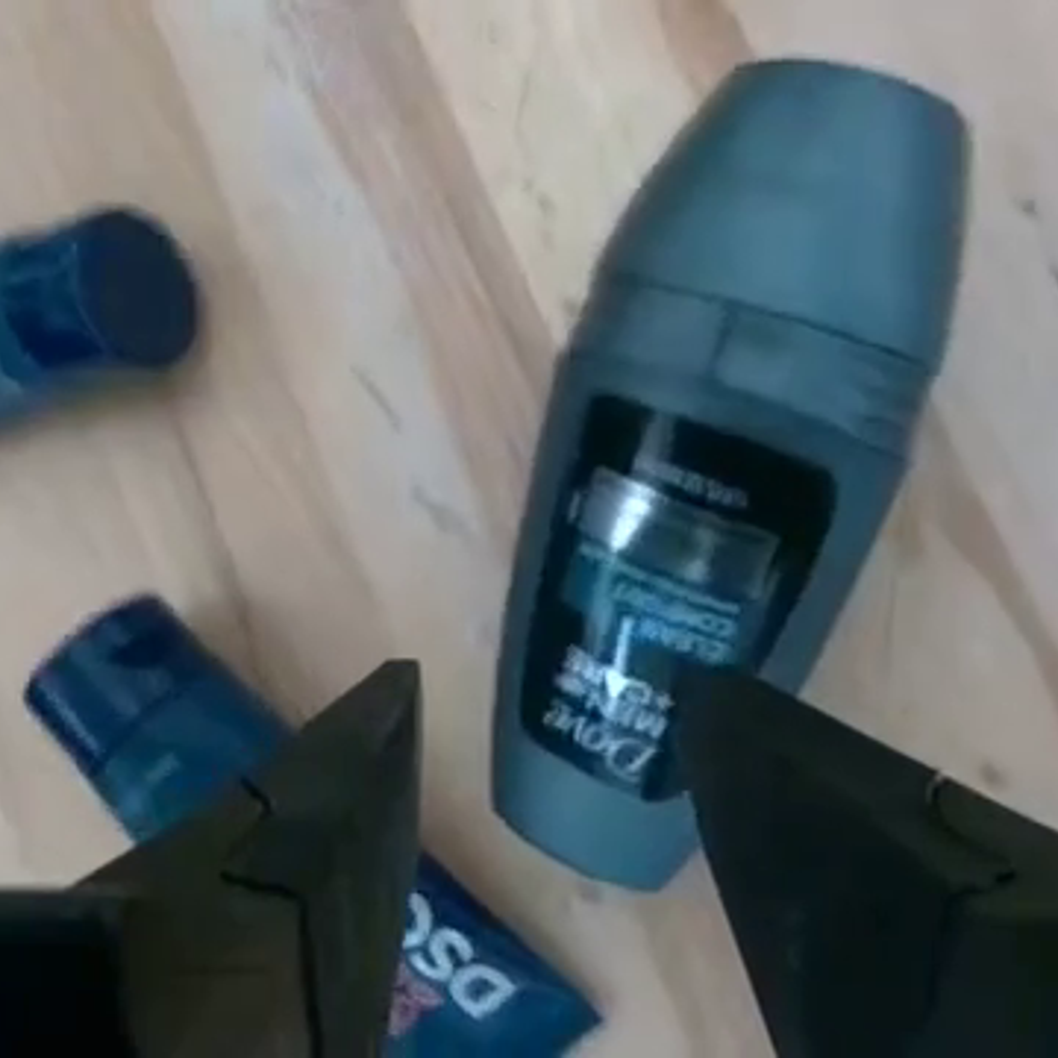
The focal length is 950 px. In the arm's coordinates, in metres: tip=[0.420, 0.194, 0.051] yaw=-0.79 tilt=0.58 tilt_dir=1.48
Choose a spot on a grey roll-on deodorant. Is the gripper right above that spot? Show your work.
Grey roll-on deodorant: pixel (715, 468)
Going straight down, the gripper lands at: (588, 686)
Gap right in the image ≈ 0.018 m
Gap up in the image ≈ 0.026 m
Image right, in the arm's axes = (cos(yaw), sin(yaw)) = (cos(-0.79), sin(-0.79)) = (0.704, -0.710)
Image up, in the arm's axes = (-sin(yaw), cos(yaw)) = (0.710, 0.704)
Move = gap right × image right + gap up × image up = 0.018 × (0.704, -0.710) + 0.026 × (0.710, 0.704) = (0.031, 0.006) m
New position = tip + move = (0.420, 0.194) + (0.031, 0.006) = (0.451, 0.200) m
Length of the move = √(0.031² + 0.006²) = 0.032 m
Lined up (within 0.02 m)? 0.032 ≥ 0.02, so no
